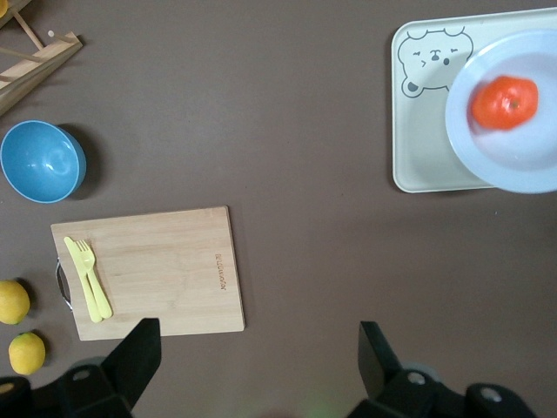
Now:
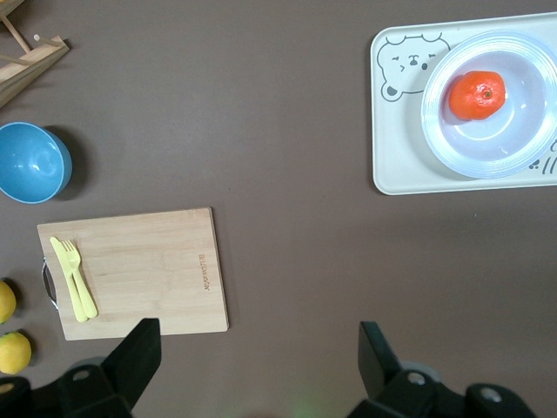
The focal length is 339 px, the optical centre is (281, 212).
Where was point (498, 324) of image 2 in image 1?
[517, 323]
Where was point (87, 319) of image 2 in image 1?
[102, 319]
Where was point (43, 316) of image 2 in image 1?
[57, 316]
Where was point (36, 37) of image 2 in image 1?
[50, 33]
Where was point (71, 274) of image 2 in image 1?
[86, 274]
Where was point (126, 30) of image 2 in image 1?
[141, 26]
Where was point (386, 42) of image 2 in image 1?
[408, 36]
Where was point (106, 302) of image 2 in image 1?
[121, 302]
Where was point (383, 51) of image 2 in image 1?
[404, 46]
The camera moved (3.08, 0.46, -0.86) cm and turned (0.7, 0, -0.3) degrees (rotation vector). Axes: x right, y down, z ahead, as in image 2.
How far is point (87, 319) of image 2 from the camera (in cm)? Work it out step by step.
Same point in image 1: (102, 319)
Lens distortion: small
Without the rotation = (102, 319) rotated by (-0.7, 0, 0.3) degrees = (101, 323)
Disparity in x = 101 - 87 = 14 px
Pixels from centre = 101 - 281 = -180 px
Depth = (focal length * move right - pixels from centre * move ahead) / disparity = (339 * 3.08 - (-180) * (-0.86)) / 14 = (1044.12 - 154.8) / 14 = 889.32 / 14 = 63.5 cm
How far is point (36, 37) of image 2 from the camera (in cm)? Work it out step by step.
Same point in image 1: (50, 33)
Lens distortion: small
Without the rotation = (50, 33) rotated by (-0.7, 0, 0.3) degrees = (52, 37)
Disparity in x = 52 - 36 = 16 px
Pixels from centre = 52 - 281 = -229 px
Depth = (focal length * move right - pixels from centre * move ahead) / disparity = (339 * 3.08 - (-229) * (-0.86)) / 16 = (1044.12 - 196.94) / 16 = 847.18 / 16 = 52.9 cm
